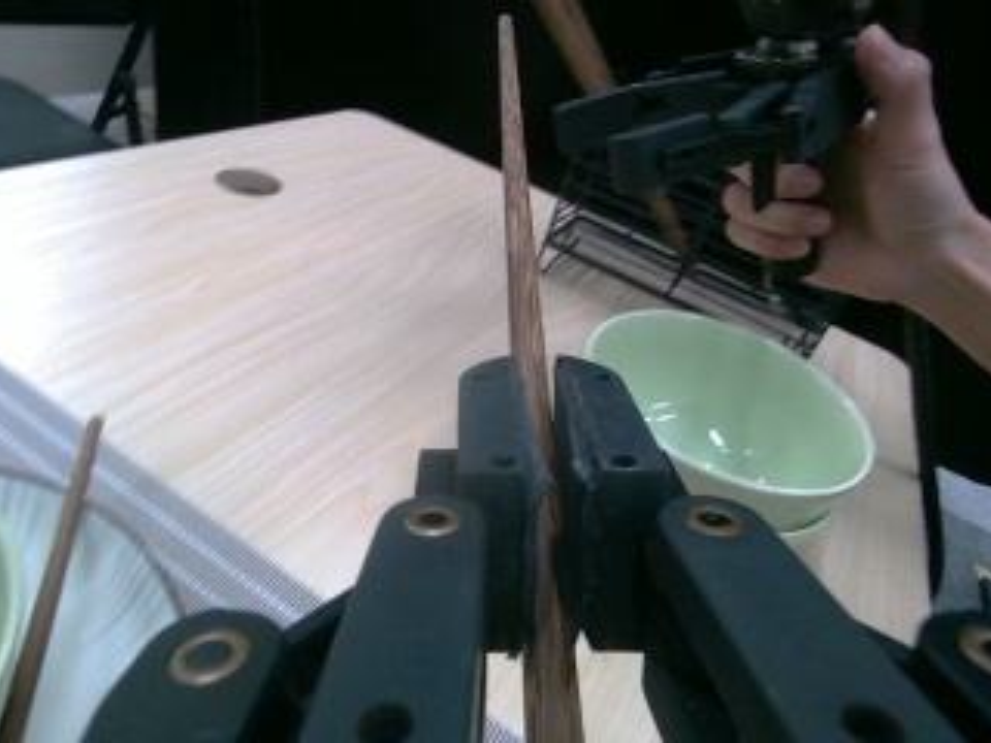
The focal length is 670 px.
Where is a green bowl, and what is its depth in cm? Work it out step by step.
Pixel: (760, 428)
Endpoints: (638, 313), (831, 506)
Span in pixels = √((831 − 638)² + (506 − 313)²) = 273 px
True span ≈ 12.2 cm
Depth = focal length × true span / span in pixels = 670 × 12.2 / 273 = 29.9 cm
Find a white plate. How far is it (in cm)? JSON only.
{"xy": [116, 595], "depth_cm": 21.0}
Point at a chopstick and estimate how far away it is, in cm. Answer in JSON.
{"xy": [555, 682], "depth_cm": 7.6}
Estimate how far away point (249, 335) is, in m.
0.369
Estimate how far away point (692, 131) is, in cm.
26.1
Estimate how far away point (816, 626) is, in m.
0.055
